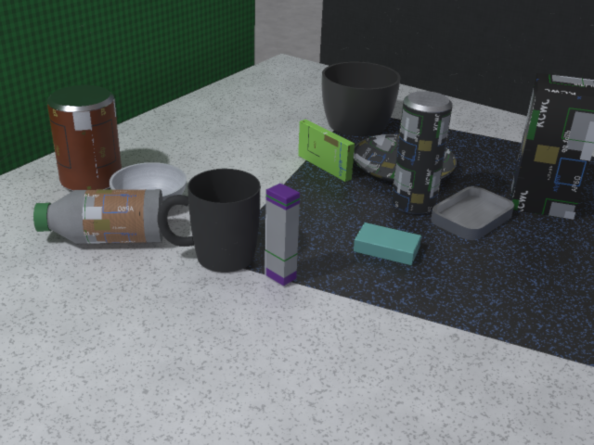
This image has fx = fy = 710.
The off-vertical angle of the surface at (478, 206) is 90 degrees.
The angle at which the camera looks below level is 32 degrees.
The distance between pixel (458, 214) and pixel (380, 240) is 5.0 in.
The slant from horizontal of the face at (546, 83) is 0 degrees.
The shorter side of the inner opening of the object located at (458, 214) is 2.2 in.
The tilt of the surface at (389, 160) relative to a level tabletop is 0 degrees.
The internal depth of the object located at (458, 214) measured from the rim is 0.4 in.
